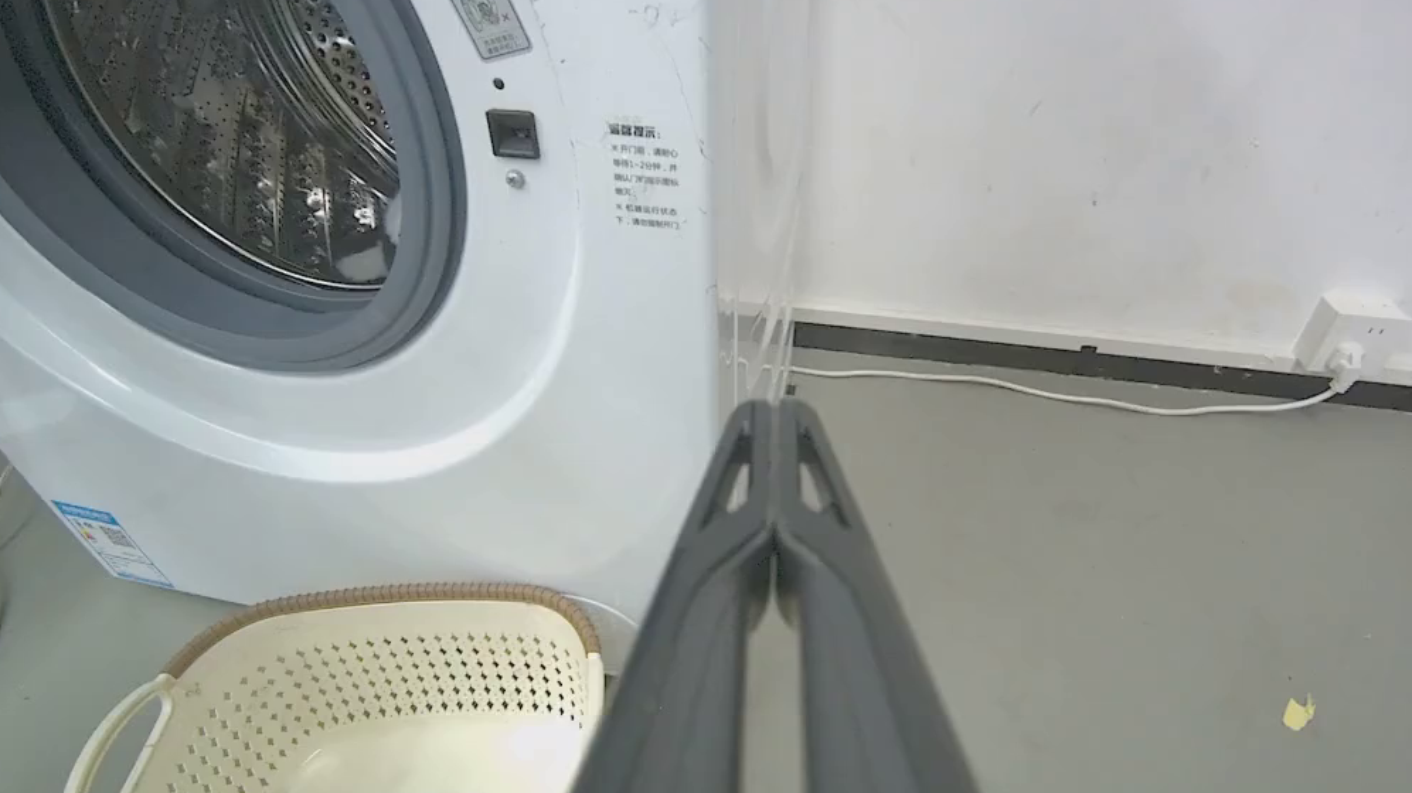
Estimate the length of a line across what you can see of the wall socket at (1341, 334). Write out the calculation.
True size ≈ 12.2 cm
Edge pixels: (1304, 329), (1406, 344)
Apparent size = sqrt((1406 - 1304)^2 + (344 - 329)^2) = 103 px
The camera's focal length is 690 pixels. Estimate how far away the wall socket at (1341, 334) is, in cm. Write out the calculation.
Distance from the camera = focal length * true size / apparent size = 690 * 12.2 / 103 = 81.7 cm
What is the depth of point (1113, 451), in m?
0.842
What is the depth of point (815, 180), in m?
0.843
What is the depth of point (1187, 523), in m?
0.758
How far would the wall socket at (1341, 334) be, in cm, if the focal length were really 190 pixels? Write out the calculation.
Distance from the camera = focal length * true size / apparent size = 190 * 12.2 / 103 = 22.5 cm
